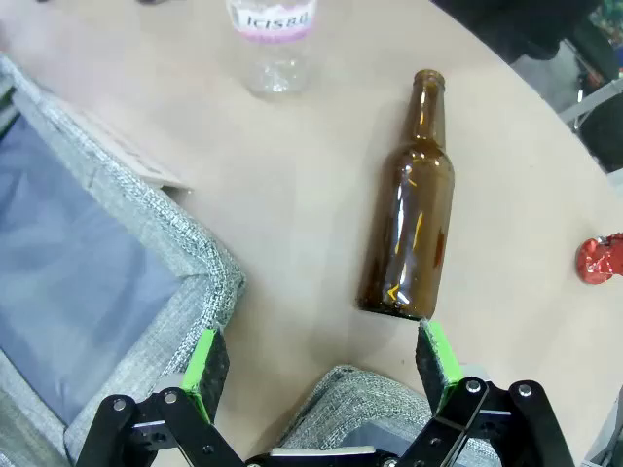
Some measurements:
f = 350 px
Q: How far is the red can near (599,257) from where the picture was taken?
A: 10.9 inches
B: 75.3 inches
C: 39.5 inches
D: 20.7 inches
A: A
Q: Please determine whether point (618,265) is closer to the camera than point (533,103).
A: No
B: Yes
A: B
Q: Point (249,400) or point (78,143): which one is nearer the camera?
A: point (78,143)
B: point (249,400)
A: A
Q: Is point (554,364) nearer to the camera than point (331,435), or the other way round?
A: point (331,435)
B: point (554,364)
A: A
Q: Could you estimate how far point (25,123) is from the camera?
A: 9.1 inches
B: 17.8 inches
A: A
Q: Distance, point (25,123) to the red can near (599,257)?
A: 22.2 inches
B: 10.7 inches
A: A
